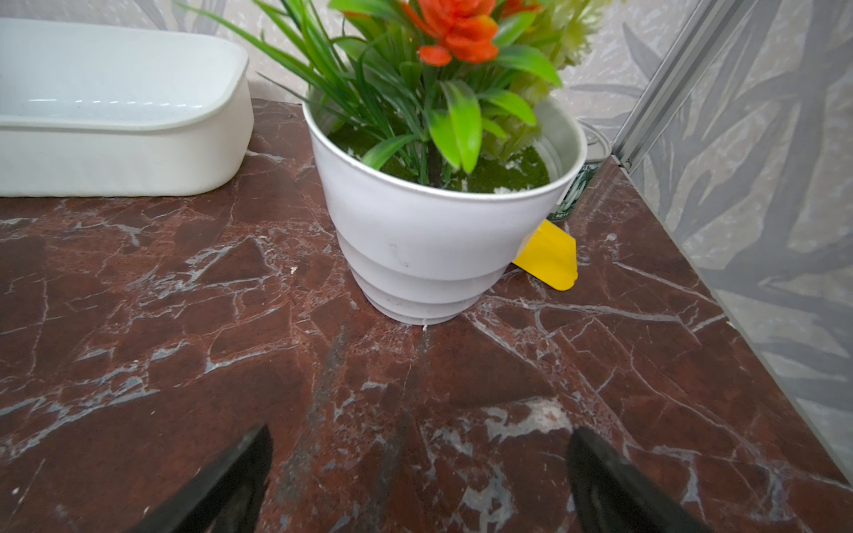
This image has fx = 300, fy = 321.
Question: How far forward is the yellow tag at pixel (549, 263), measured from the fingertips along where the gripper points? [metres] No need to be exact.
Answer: 0.16 m

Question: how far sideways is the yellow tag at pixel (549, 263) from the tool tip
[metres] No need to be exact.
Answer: right by 0.11 m

